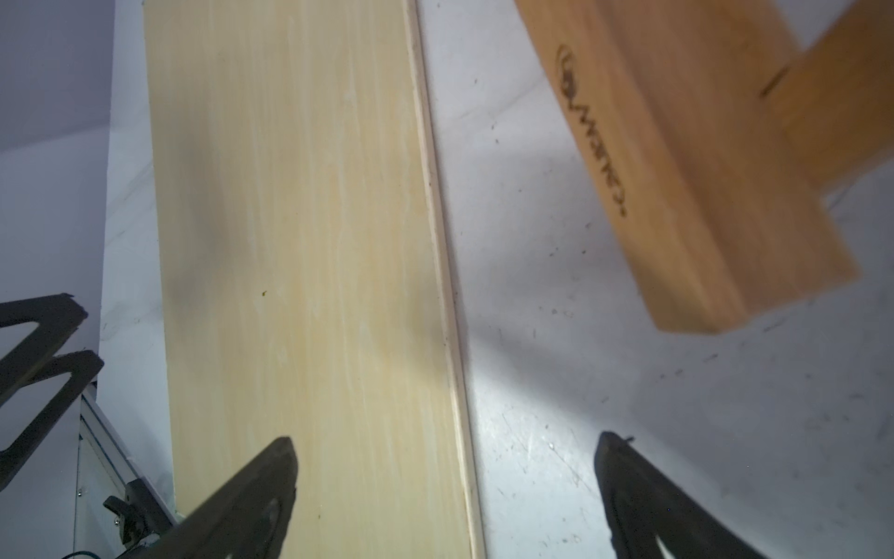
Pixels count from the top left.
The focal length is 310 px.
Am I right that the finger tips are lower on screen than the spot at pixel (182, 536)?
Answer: no
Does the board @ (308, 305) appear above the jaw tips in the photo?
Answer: yes
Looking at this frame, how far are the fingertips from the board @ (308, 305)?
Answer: about 0.131 m
